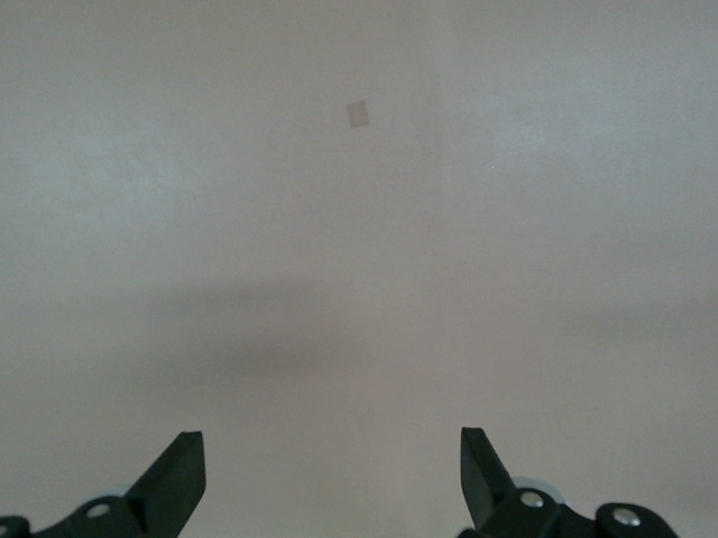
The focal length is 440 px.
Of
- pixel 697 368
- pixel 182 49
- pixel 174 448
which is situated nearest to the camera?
pixel 174 448

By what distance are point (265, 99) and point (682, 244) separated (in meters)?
0.546

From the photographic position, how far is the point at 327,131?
532 mm

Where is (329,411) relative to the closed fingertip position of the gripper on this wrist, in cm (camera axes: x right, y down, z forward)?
(-3.6, 13.0, 44.0)

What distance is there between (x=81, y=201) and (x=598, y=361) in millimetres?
712

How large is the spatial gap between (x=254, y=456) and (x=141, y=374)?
0.646 feet

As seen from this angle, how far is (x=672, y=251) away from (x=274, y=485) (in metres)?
0.623

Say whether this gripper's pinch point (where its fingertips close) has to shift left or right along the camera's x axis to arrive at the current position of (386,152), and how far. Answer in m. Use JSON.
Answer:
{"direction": "right", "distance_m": 0.040}

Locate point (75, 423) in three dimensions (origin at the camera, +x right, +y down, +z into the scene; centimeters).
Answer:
(-41.8, 21.8, 62.8)

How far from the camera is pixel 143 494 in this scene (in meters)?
0.114

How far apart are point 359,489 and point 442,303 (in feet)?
0.984

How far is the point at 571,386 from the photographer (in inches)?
22.77

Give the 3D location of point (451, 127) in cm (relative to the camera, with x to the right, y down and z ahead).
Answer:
(10.8, -17.7, 52.4)

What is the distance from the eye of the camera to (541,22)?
0.497m

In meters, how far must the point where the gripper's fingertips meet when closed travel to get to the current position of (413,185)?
0.419

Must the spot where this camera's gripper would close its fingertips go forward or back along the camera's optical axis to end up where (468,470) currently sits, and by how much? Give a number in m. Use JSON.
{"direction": "back", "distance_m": 0.024}

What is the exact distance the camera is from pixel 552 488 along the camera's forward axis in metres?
0.606

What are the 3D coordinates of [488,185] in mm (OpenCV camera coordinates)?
(155, -109, 535)

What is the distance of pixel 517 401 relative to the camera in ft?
1.925

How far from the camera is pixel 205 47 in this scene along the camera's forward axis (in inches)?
20.50

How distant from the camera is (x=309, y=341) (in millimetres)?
585

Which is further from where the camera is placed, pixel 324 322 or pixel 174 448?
pixel 324 322

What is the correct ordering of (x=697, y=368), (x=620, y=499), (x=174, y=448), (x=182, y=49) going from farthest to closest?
(x=620, y=499) > (x=697, y=368) > (x=182, y=49) > (x=174, y=448)

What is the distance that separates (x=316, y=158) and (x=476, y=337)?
309 millimetres

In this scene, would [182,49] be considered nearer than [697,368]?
Yes

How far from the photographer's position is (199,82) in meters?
0.529
